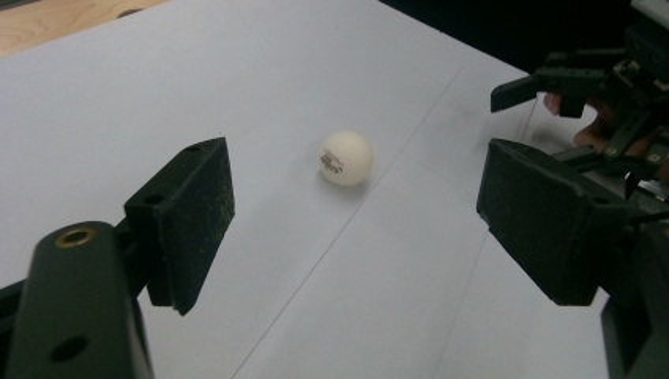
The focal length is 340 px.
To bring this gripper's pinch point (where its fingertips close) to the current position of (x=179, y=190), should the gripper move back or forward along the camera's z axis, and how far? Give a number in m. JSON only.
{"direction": "back", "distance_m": 0.031}

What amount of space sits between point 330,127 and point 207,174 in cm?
21.9

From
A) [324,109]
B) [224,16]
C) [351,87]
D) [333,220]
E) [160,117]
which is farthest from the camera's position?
[224,16]

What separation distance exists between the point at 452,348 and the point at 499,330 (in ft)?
0.123

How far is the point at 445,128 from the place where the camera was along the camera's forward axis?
1.099 feet

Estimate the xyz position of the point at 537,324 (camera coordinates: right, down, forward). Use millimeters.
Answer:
(135, 90, 226)

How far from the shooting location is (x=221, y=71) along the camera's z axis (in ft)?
1.036

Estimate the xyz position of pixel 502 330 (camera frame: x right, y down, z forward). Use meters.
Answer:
(0.108, 0.091, 0.219)

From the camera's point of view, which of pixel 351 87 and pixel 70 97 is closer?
pixel 70 97

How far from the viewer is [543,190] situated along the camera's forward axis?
0.082 m

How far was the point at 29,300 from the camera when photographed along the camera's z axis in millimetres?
53

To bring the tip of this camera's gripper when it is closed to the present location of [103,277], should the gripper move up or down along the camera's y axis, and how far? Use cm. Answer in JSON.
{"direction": "down", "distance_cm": 2.0}

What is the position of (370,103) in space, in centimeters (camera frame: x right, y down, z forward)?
(3.5, -8.4, 33.3)

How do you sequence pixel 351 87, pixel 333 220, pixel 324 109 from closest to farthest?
1. pixel 333 220
2. pixel 324 109
3. pixel 351 87

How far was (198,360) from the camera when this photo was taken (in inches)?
6.83

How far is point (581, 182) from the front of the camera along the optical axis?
0.077m

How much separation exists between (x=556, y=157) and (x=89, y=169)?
323mm

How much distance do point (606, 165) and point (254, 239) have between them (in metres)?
0.249

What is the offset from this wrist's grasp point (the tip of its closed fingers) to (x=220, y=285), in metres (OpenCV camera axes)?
(-0.071, 0.060, 0.091)

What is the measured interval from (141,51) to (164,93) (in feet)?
0.216

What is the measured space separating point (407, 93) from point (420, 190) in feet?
0.419

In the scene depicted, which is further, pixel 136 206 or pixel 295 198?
pixel 295 198

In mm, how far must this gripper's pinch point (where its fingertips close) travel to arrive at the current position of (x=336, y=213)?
140

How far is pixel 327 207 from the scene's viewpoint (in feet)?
0.815

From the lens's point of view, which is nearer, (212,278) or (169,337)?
(169,337)

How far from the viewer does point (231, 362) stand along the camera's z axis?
176 mm

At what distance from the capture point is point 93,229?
0.070m
